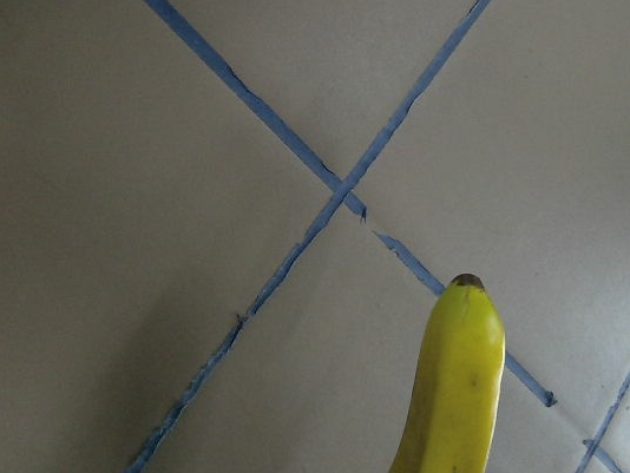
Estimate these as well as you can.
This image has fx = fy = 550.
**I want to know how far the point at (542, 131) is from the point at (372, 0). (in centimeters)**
19.3

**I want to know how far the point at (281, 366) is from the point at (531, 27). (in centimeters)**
33.3

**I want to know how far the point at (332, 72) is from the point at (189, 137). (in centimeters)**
10.6

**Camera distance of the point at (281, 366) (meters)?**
0.370

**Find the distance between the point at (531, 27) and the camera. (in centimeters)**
44.1

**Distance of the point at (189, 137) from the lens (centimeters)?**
32.2

